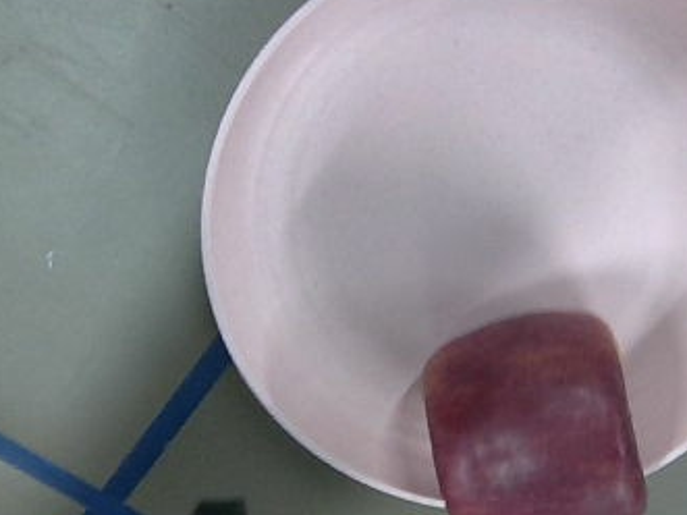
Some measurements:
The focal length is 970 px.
distance camera to the surface at x=652, y=202 (inches)	12.7
the surface at x=218, y=418 depth (inches)	14.6
the surface at x=117, y=387 distance from viewpoint (inches)	14.5
distance between the surface at x=218, y=418 and the surface at x=117, y=387 (inches)	1.5
the surface at x=530, y=300 distance from viewpoint (inches)	13.4
